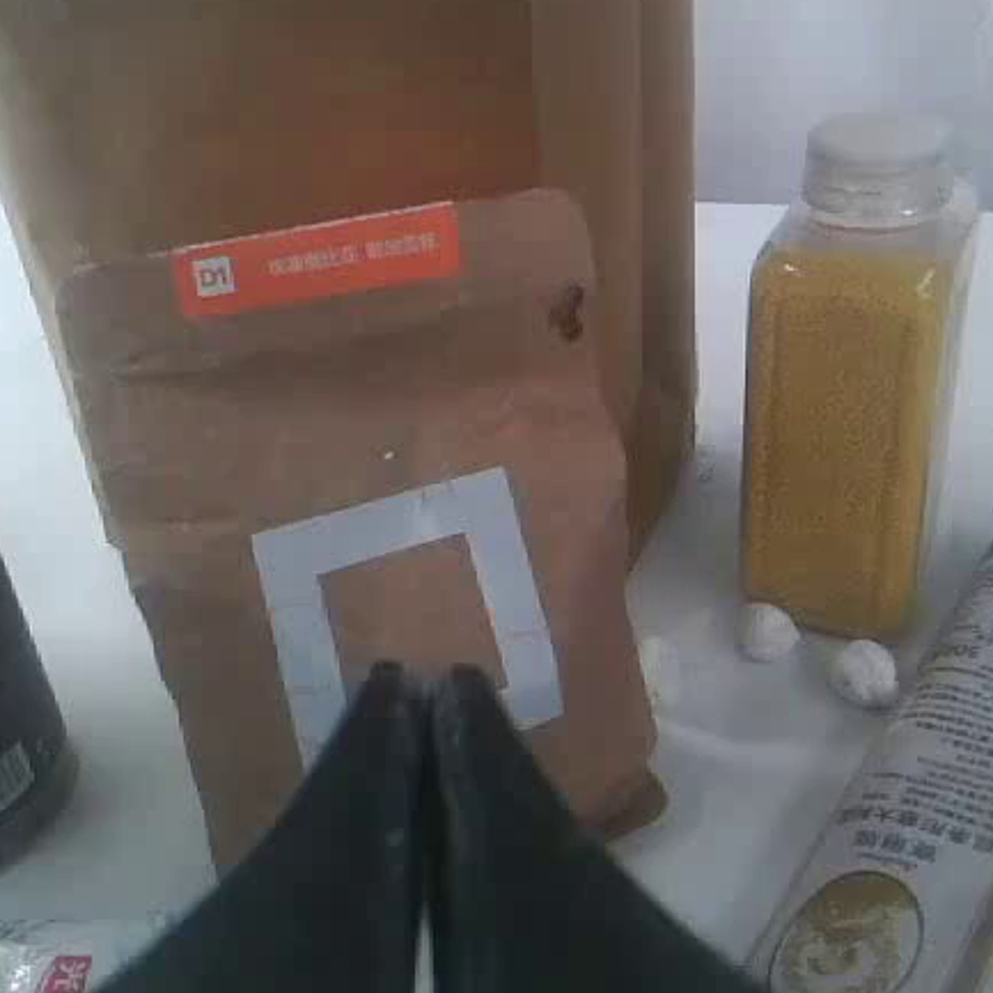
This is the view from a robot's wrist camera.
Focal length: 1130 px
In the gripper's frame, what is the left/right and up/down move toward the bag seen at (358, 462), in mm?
left by 12 and down by 25
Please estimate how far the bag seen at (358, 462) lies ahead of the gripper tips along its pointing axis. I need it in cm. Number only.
14.9
